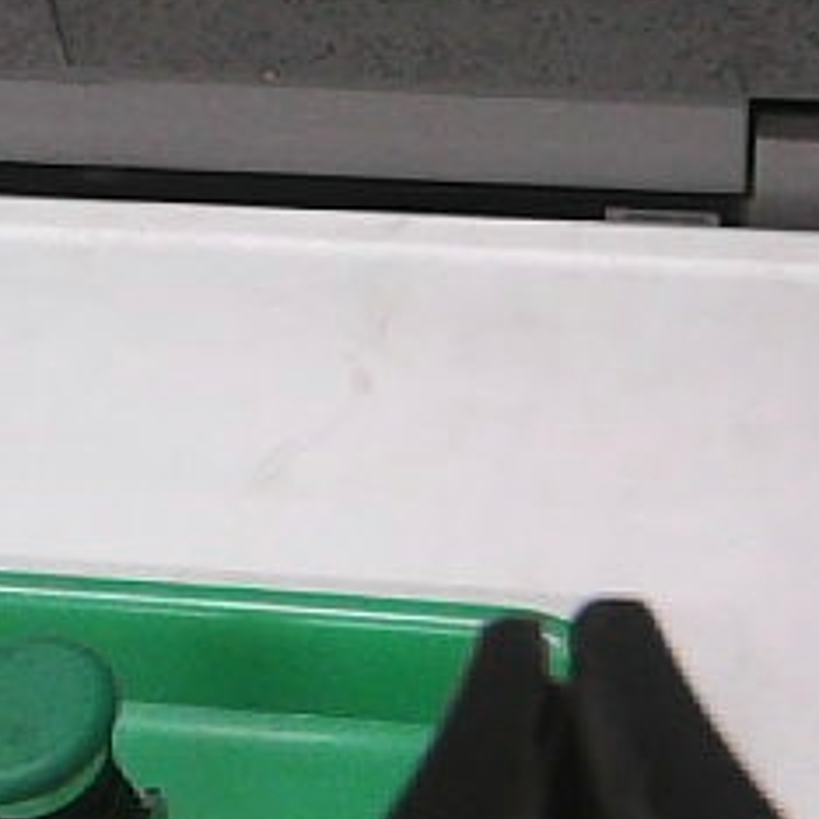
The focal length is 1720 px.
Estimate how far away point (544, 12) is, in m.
0.533
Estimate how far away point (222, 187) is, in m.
0.618
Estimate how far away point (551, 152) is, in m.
0.588
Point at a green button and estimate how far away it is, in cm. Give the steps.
Position in the image: (19, 722)
Edge pixels: (21, 642), (21, 813)
Span in the image = 813 - 642 = 171 px
Real span: about 3.6 cm
Depth = focal length * real span / span in the image = 1720 * 3.6 / 171 = 36.2 cm
